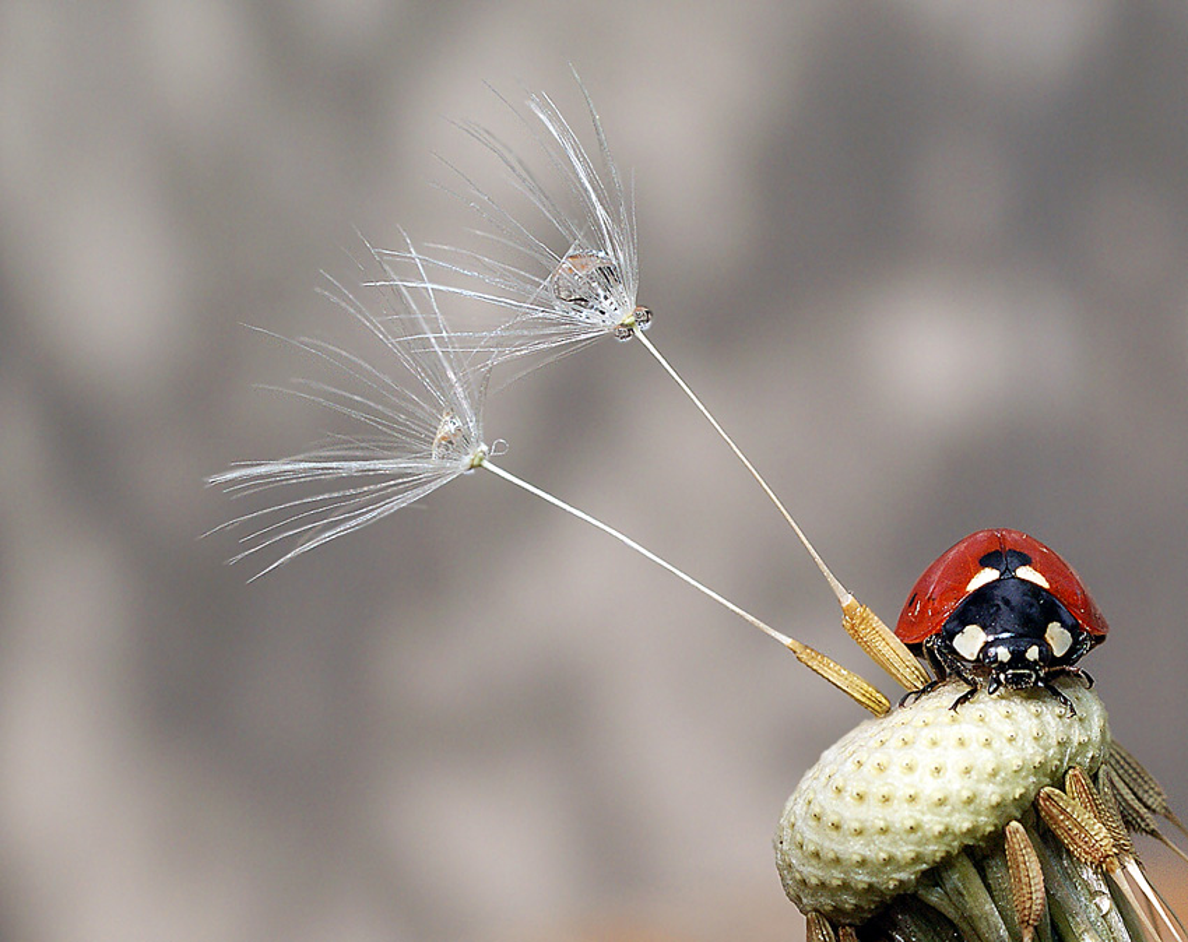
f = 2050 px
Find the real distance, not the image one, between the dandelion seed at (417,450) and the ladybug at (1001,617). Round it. It's about 2 cm.
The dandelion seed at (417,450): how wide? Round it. 1 cm, roughly.
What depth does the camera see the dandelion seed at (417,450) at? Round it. Depth: 6 cm.
